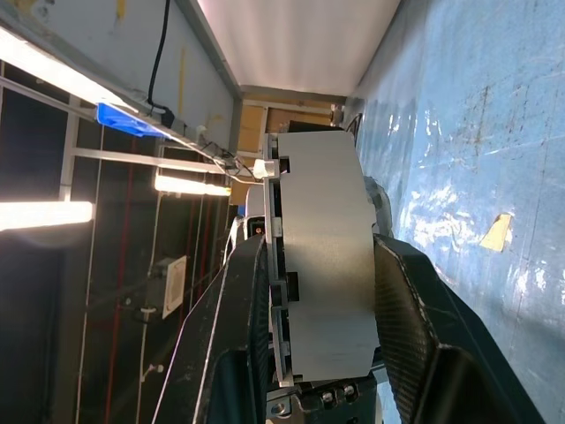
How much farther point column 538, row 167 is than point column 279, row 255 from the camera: 0.107 metres.
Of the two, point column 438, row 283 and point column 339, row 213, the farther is point column 339, row 213.
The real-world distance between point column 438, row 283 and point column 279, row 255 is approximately 0.040 metres.
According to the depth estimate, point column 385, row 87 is 0.665 metres from the camera.
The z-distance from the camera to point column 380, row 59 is 0.765 metres.
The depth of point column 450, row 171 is 0.320 metres.
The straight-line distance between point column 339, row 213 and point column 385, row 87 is 0.651 metres.
